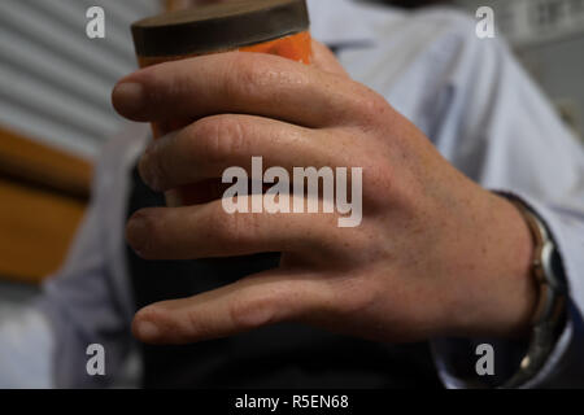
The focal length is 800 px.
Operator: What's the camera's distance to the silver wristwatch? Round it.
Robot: It's 0.34 metres away.
